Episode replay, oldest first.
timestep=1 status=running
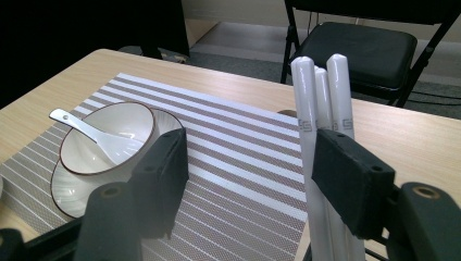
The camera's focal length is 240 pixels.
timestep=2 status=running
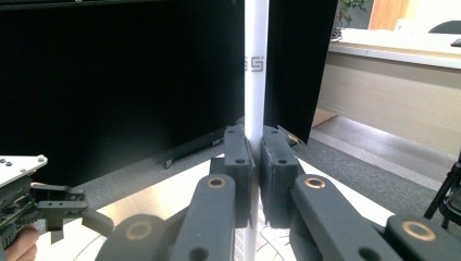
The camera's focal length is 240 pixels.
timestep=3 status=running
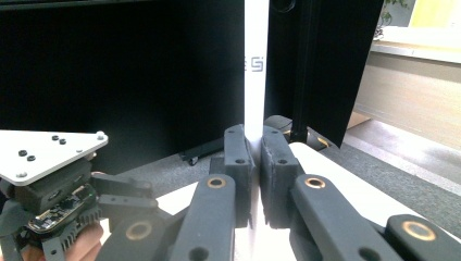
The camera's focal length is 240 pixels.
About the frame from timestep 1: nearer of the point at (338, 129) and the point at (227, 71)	The point at (338, 129).
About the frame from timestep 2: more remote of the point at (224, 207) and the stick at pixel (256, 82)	The stick at pixel (256, 82).
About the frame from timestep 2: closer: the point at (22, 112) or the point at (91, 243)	The point at (91, 243).
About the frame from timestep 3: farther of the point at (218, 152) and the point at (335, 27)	The point at (218, 152).
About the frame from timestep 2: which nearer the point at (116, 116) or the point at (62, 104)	The point at (62, 104).
